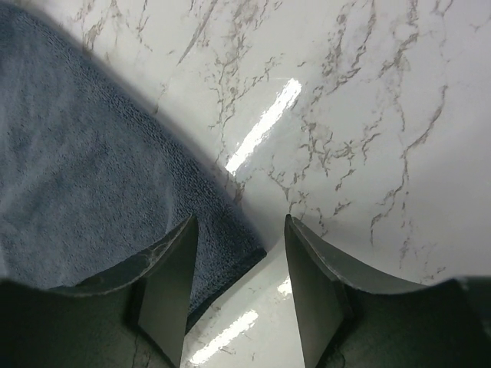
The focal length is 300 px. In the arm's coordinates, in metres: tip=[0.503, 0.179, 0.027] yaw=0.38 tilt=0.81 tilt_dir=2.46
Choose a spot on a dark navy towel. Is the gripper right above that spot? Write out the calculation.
Dark navy towel: pixel (97, 180)
Going straight down, the gripper lands at: (252, 219)
Offset right in the picture: about -0.123 m
Offset up in the picture: about 0.013 m
Picture right, in the arm's axes = (cos(yaw), sin(yaw)) = (cos(0.38), sin(0.38)) = (0.929, 0.371)
Picture up, in the arm's axes = (-sin(yaw), cos(yaw)) = (-0.371, 0.929)
Move = offset right * picture right + offset up * picture up = -0.123 * (0.929, 0.371) + 0.013 * (-0.371, 0.929) = (-0.119, -0.034) m
Target = tip + move = (0.503, 0.179) + (-0.119, -0.034) = (0.384, 0.145) m
Distance to move = sqrt((-0.119)^2 + (-0.034)^2) = 0.124 m
Lined up (within 0.02 m)? 0.124 >= 0.02, so no
